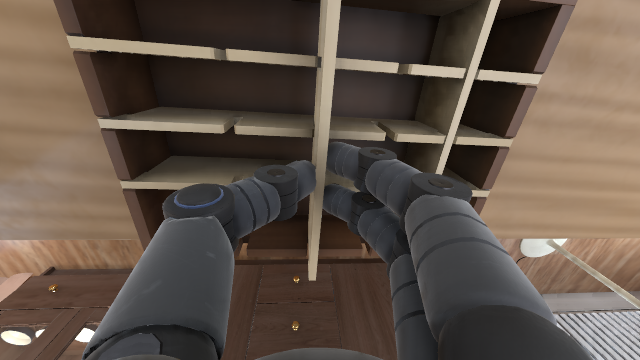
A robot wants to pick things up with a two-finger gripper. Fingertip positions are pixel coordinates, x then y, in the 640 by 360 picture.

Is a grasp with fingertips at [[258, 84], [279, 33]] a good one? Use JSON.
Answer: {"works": true}

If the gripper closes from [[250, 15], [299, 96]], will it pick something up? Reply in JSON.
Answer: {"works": true}

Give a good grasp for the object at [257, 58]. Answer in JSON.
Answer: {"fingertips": [[278, 36], [278, 81]]}

